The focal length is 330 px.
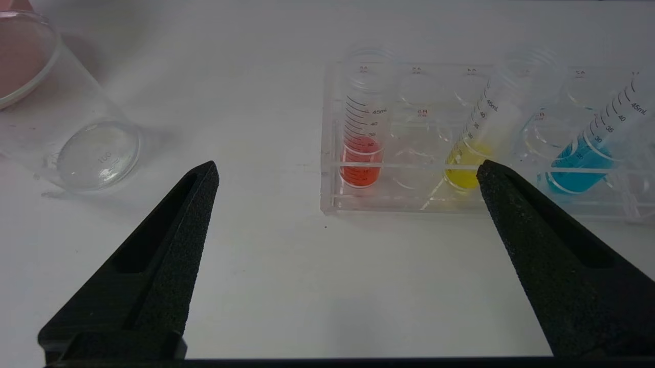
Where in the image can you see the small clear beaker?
(77, 138)

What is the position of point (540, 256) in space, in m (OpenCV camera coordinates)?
(0.055, 0.019, 0.084)

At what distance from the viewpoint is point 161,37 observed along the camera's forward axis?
350mm

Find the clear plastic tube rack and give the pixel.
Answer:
(409, 199)

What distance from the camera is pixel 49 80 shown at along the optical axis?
0.616 ft

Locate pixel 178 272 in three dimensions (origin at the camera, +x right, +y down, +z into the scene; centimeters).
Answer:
(-3.7, 2.3, 8.3)

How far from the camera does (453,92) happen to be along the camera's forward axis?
30.5 centimetres

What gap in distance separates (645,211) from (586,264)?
263mm

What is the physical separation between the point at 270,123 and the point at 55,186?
18.5 cm

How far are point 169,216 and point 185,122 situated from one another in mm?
236

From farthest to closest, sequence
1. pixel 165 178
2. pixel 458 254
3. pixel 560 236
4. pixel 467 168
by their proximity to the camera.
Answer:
pixel 165 178
pixel 458 254
pixel 467 168
pixel 560 236

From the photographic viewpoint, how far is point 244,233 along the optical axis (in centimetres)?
25.1

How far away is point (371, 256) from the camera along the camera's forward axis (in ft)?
0.795

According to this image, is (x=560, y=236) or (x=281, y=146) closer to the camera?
(x=560, y=236)

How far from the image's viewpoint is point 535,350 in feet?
0.703

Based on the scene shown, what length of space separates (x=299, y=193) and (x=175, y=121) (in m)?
0.136

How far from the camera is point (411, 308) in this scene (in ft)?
0.742

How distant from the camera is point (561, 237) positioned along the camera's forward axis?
0.084 m

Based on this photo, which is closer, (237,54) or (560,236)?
(560,236)
